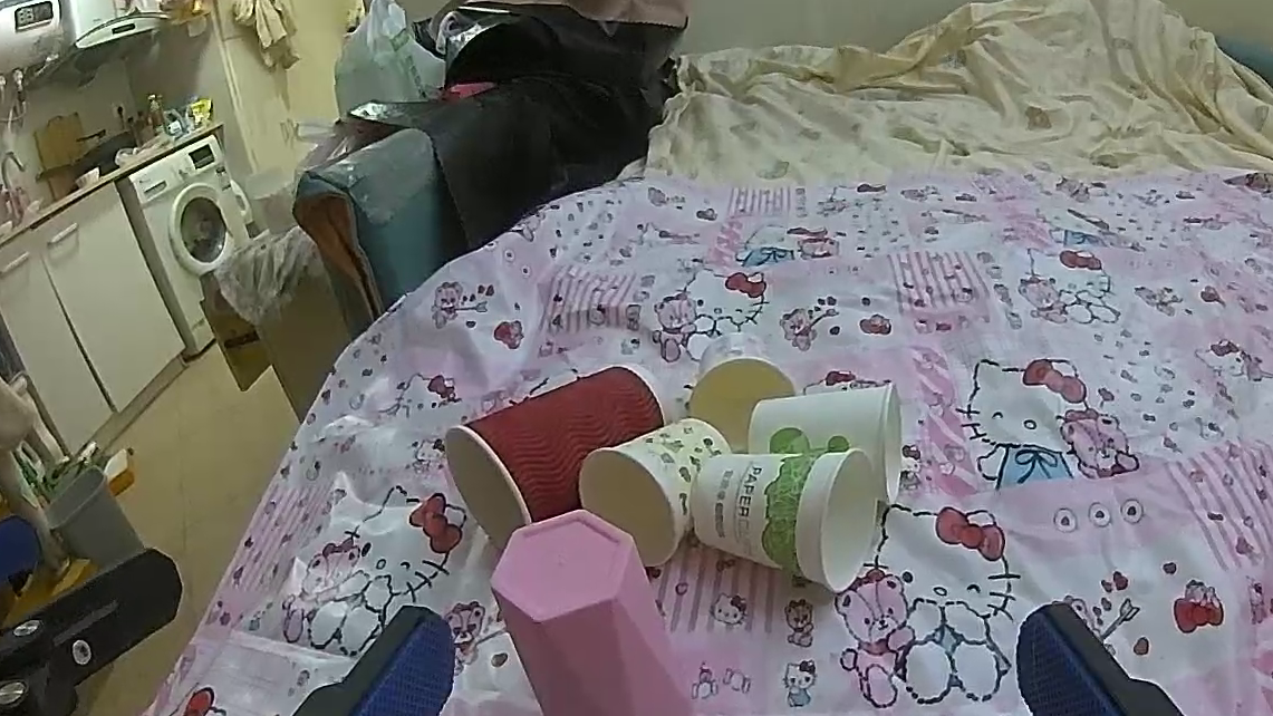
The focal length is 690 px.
> Compared with the pink hexagonal cup near (572, 588), does the red cup near (517, 462) have more room between it and the photo's bottom edge?
yes
> Reading the scene right to left like a line of text, which comes first, the patterned cup near (790, 512) or the red cup near (517, 462)?
the patterned cup
> An arrow in the image starts at the pink hexagonal cup near (572, 588) and ends at the patterned cup near (790, 512). Ignoring vertical movement, which way does it point, left or right?
right
> If they were exactly equal in size, which would fill less of the frame: the pink hexagonal cup near (572, 588) or the patterned cup near (790, 512)?
the patterned cup
